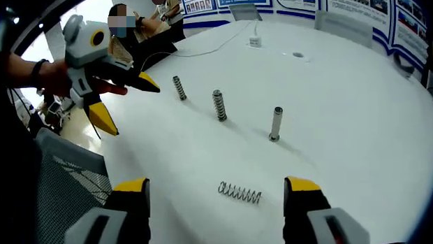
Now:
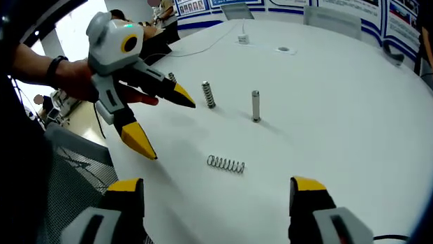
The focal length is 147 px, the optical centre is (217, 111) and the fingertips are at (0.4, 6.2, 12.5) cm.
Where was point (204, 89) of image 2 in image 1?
[215, 100]
